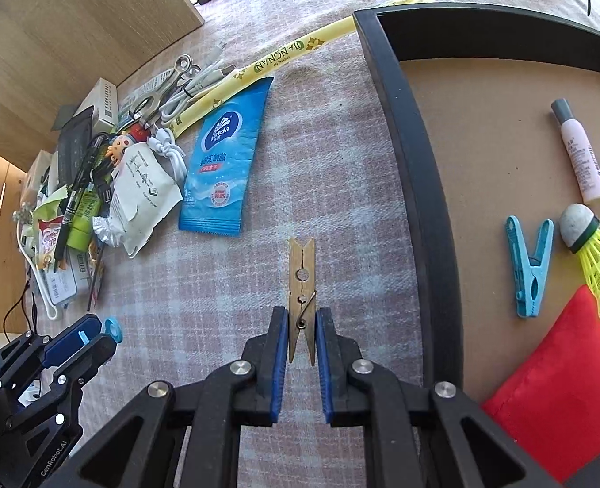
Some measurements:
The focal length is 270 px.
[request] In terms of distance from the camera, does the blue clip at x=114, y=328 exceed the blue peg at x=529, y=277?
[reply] Yes
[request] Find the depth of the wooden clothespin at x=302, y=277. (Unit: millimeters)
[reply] 124 millimeters
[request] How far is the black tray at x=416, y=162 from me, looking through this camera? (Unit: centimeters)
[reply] 10.0 centimeters
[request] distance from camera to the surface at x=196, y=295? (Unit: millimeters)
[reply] 184 millimeters
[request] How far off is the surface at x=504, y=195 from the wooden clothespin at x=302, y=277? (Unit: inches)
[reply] 4.9 inches
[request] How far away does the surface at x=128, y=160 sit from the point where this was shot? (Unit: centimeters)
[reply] 20.4 centimeters
